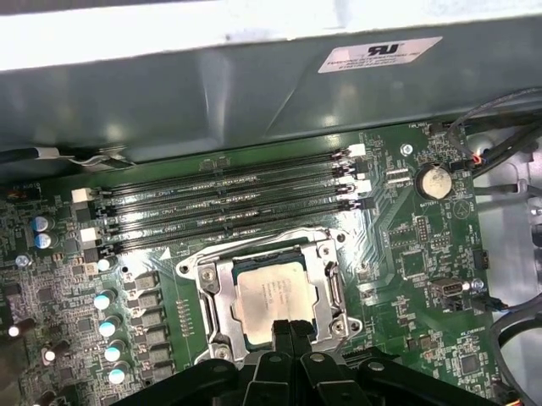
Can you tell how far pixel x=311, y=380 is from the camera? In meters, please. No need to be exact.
0.10 m.
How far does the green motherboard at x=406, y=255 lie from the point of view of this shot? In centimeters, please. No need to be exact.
That's 21 cm.
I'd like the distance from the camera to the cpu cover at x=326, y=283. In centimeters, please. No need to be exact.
Roughly 20 cm from the viewpoint.
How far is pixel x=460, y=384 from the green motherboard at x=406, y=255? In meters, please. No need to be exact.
Looks like 0.10 m.
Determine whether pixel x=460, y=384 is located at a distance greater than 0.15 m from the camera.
Yes
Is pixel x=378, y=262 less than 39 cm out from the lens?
Yes
